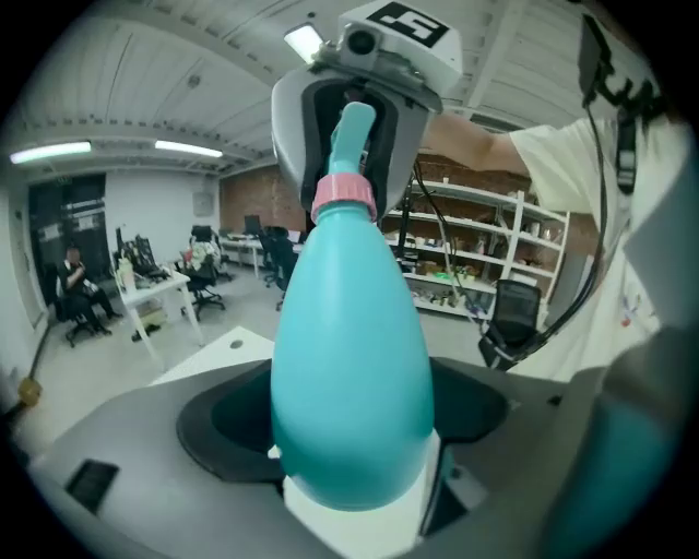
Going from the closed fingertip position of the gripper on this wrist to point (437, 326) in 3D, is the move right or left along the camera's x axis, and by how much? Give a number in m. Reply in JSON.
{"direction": "right", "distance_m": 1.315}

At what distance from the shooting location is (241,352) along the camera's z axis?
54.3 cm

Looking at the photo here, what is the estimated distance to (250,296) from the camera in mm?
2634

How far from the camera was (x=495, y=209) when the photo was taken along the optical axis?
6.953 ft

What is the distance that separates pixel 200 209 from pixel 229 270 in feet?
6.831

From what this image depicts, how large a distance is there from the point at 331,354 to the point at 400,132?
0.121 m

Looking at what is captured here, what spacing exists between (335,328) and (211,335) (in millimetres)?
2365

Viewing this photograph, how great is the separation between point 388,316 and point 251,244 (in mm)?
3812

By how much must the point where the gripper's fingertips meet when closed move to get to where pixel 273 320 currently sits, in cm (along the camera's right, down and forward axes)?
(-102.5, 50.7, 199.3)

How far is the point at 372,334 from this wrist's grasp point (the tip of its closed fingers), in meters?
0.055

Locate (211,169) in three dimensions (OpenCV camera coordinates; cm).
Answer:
(-382.3, -307.1, 330.1)

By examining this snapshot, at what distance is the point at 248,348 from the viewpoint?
22.21 inches

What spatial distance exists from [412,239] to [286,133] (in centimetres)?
251.0

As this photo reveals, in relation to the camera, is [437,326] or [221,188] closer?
[437,326]

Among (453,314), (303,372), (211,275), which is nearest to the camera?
(303,372)

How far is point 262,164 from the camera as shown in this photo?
10.814ft

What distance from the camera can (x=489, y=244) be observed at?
7.289 ft

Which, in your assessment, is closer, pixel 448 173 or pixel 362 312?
pixel 362 312

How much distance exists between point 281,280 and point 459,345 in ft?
8.405

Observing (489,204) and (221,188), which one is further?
(221,188)

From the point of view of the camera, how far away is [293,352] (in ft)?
0.220

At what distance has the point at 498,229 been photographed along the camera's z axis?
1.715 m

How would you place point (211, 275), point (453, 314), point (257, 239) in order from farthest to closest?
1. point (257, 239)
2. point (453, 314)
3. point (211, 275)

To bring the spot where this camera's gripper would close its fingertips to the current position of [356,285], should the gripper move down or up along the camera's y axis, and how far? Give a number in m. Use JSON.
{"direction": "up", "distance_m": 0.051}

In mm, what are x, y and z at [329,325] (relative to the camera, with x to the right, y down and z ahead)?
(-8, 19, 66)

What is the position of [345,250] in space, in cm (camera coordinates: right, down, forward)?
(-0.1, -1.4, 7.7)

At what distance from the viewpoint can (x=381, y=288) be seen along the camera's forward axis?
0.073 meters
